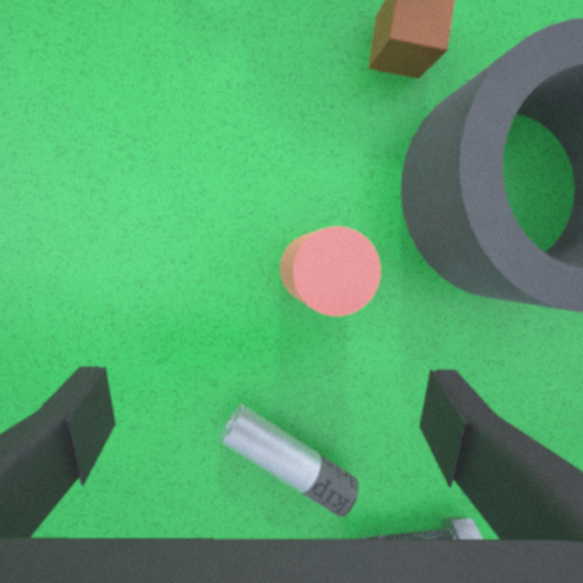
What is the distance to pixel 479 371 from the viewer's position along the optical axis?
19.7 centimetres

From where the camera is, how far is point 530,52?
5.34 inches

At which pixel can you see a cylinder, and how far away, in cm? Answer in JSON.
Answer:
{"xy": [331, 270], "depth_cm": 14.0}

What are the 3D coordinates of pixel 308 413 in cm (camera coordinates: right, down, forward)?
(0.8, 5.8, 18.5)

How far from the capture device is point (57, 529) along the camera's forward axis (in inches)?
6.78

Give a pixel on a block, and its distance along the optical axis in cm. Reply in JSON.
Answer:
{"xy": [412, 28], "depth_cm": 15.1}

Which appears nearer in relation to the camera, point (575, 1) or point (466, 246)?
point (466, 246)

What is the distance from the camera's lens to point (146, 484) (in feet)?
0.58

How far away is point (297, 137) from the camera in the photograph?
0.17m

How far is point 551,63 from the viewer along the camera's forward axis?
13.7 cm

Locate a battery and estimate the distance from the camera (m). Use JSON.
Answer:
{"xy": [290, 461], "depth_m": 0.167}

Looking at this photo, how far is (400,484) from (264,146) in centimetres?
17.8

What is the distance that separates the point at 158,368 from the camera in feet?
0.57

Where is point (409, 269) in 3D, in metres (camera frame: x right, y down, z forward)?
(0.058, -0.011, 0.187)

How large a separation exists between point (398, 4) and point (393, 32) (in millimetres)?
12

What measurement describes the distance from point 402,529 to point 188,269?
6.56 inches

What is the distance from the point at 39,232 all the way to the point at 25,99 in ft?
0.19

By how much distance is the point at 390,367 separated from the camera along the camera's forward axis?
0.19 metres
